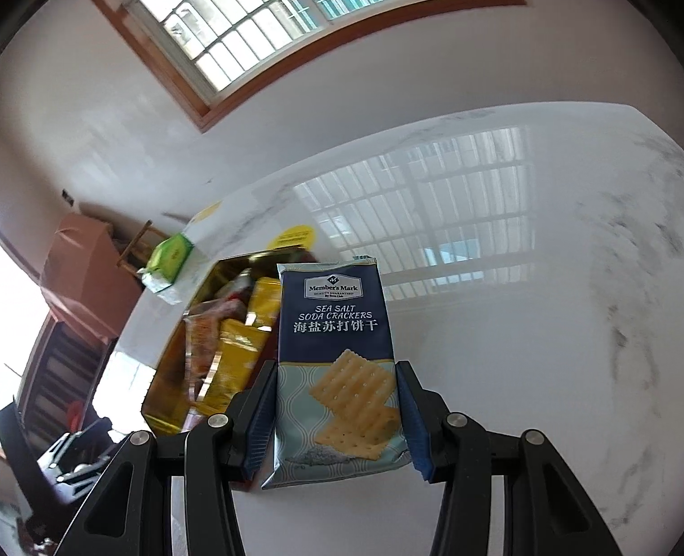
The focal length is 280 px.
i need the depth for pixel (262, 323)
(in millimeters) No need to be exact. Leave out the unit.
240
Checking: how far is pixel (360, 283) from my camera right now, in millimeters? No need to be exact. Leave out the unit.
139
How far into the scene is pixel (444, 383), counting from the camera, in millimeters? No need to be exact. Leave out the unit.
170
